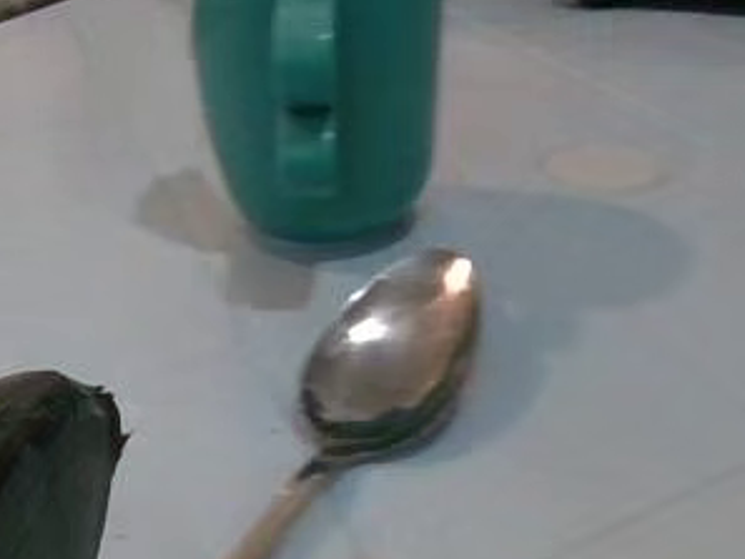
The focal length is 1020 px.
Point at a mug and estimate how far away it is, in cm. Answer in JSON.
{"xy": [317, 23], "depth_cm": 26.4}
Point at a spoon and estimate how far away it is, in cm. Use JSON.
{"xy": [387, 367], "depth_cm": 24.2}
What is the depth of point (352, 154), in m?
0.304
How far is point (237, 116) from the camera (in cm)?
29.5
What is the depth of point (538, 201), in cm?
36.1
